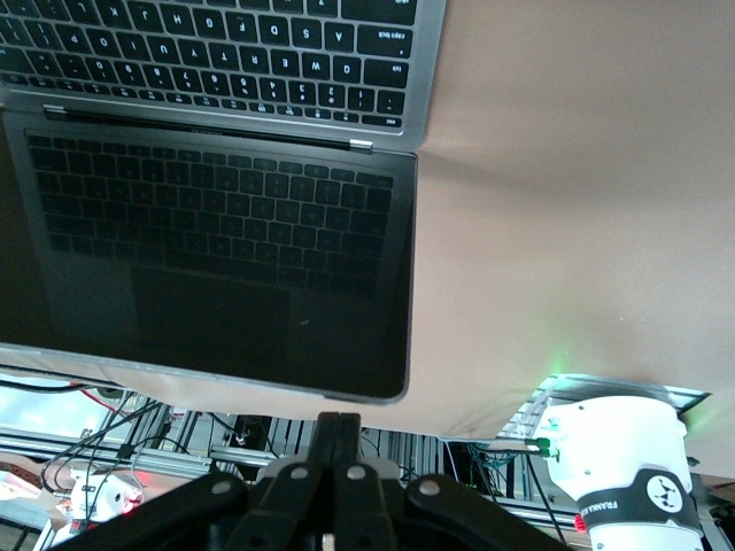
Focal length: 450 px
Input: depth of pixel [69, 272]
In meters, please. A rough figure will do. Leave out the unit.
Output: 0.21
Input: depth of pixel [711, 340]
In meters, please. A rough figure will do. Leave out the unit.
Output: 0.45
Input: depth of pixel [114, 110]
In meters, please. A rough figure will do. Leave out the unit.
Output: 0.31
